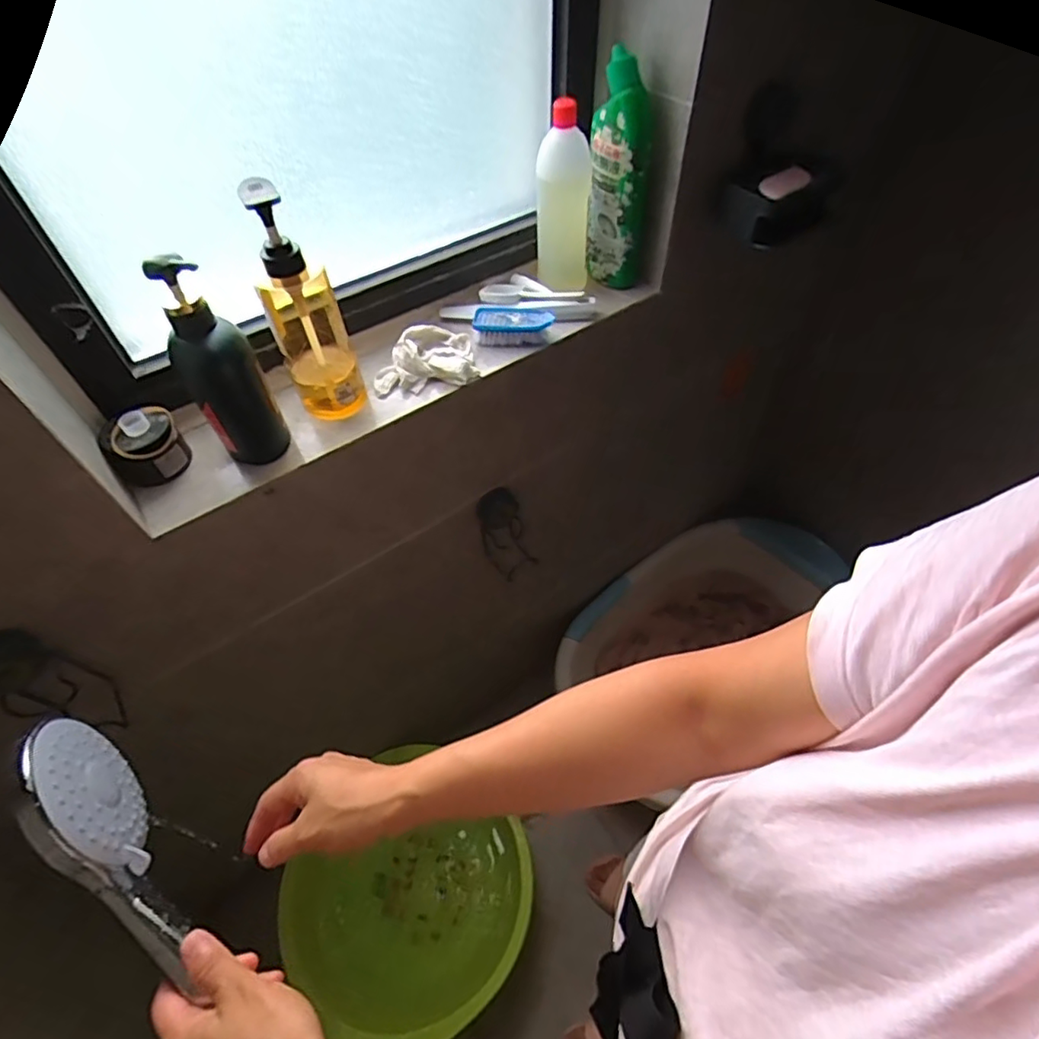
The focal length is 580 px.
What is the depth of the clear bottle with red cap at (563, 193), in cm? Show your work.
Endpoints: (564, 95), (563, 292)
True span ≈ 23.5 cm
Apparent span = √((564 − 563)² + (292 − 95)²) = 197 px
Depth = focal length × true span / apparent span = 580 × 23.5 / 197 = 69.2 cm
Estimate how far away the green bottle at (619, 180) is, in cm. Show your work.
Endpoints: (623, 44), (616, 289)
True span ≈ 28.6 cm
Apparent span = √((623 − 616)² + (289 − 44)²) = 245 px
Depth = focal length × true span / apparent span = 580 × 28.6 / 245 = 67.7 cm
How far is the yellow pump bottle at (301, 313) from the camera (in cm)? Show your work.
Endpoints: (253, 177), (342, 420)
True span ≈ 25.1 cm
Apparent span = √((342 − 253)² + (420 − 177)²) = 259 px
Depth = focal length × true span / apparent span = 580 × 25.1 / 259 = 56.2 cm
